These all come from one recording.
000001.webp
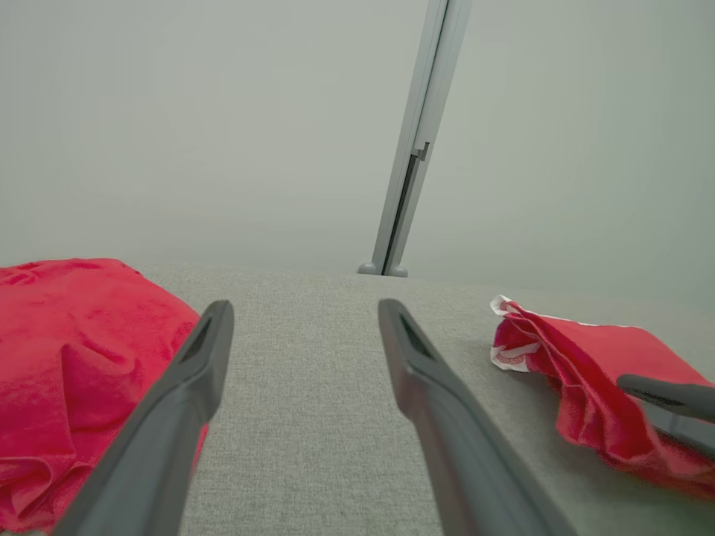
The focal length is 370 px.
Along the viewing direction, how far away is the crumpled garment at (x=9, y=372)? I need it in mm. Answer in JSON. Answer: {"result_mm": 154}
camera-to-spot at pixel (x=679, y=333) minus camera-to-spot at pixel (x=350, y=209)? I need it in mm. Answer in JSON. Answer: {"result_mm": -282}
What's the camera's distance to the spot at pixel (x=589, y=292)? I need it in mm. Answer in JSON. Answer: {"result_mm": 934}
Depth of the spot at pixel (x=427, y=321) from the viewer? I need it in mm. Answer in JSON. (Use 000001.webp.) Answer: {"result_mm": 376}
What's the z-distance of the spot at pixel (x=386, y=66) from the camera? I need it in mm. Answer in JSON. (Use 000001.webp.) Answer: {"result_mm": 652}
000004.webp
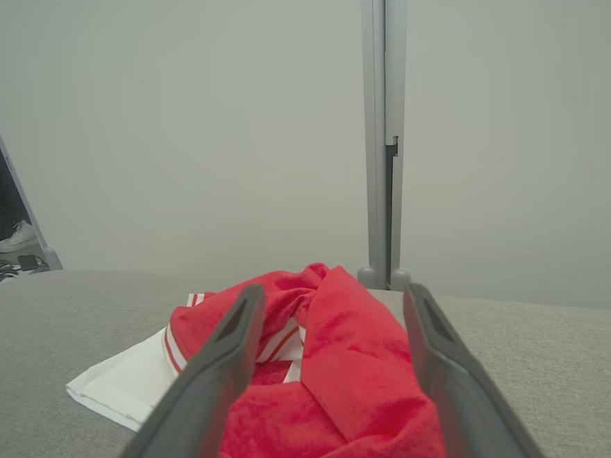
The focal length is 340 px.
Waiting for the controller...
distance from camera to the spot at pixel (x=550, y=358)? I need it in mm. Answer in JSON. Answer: {"result_mm": 250}
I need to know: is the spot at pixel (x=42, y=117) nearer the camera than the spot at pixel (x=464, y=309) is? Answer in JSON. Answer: {"result": false}
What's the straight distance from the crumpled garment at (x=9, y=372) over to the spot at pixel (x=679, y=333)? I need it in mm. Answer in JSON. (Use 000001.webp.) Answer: {"result_mm": 648}
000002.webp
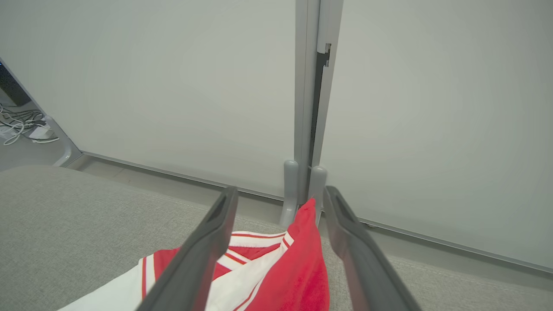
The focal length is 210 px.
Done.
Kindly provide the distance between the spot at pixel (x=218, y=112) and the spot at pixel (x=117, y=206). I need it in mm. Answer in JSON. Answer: {"result_mm": 305}
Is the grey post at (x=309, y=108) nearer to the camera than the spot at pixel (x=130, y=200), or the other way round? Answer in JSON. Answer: {"result": "spot at pixel (x=130, y=200)"}
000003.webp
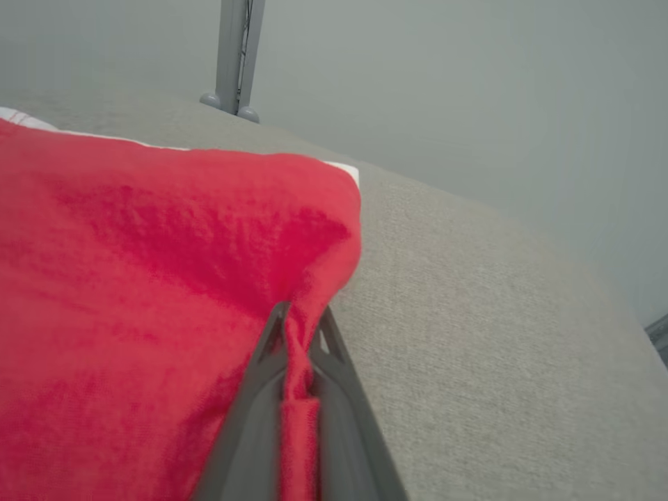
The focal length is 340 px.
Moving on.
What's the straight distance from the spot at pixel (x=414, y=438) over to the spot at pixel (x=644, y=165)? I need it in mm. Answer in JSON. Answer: {"result_mm": 662}
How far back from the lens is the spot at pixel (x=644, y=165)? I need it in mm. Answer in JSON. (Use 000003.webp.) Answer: {"result_mm": 580}
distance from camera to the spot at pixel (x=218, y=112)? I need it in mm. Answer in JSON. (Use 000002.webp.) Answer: {"result_mm": 515}
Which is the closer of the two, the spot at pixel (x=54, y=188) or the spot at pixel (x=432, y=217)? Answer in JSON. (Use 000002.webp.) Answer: {"result": "spot at pixel (x=54, y=188)"}
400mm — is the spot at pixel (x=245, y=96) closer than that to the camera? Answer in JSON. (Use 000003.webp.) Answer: {"result": false}
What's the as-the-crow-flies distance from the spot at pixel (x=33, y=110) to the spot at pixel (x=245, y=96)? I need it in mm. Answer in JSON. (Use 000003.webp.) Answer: {"result_mm": 441}
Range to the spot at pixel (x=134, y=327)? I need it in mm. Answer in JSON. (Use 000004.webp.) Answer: {"result_mm": 350}
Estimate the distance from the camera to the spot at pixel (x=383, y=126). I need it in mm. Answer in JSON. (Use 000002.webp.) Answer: {"result_mm": 395}
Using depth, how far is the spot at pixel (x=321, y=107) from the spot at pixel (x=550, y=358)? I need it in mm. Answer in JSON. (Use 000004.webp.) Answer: {"result_mm": 530}
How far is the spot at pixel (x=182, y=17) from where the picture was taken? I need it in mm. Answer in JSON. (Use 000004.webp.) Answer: {"result_mm": 670}
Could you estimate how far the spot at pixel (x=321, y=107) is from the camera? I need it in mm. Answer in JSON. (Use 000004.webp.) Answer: {"result_mm": 639}
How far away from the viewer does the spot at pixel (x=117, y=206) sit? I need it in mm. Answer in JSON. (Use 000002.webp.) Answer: {"result_mm": 295}
